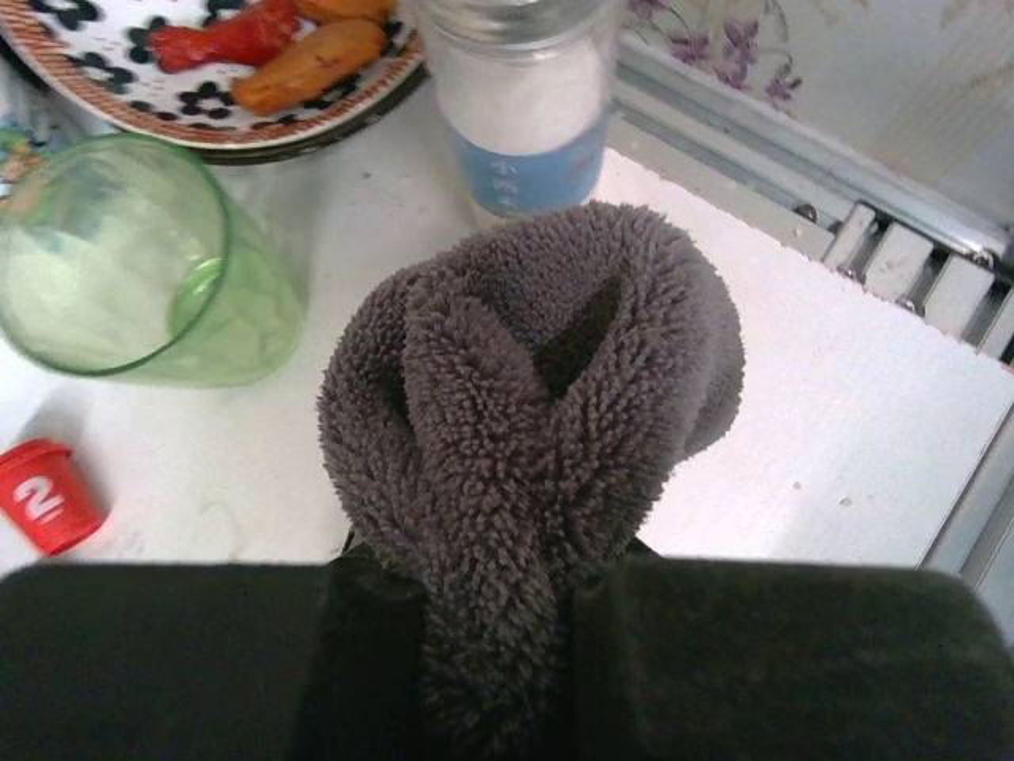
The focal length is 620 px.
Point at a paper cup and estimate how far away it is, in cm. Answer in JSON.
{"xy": [48, 500], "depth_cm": 25.2}
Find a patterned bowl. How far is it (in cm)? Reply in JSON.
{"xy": [86, 46], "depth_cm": 26.0}
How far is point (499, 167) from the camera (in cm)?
20.4
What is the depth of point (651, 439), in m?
0.08
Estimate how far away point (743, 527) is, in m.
0.25
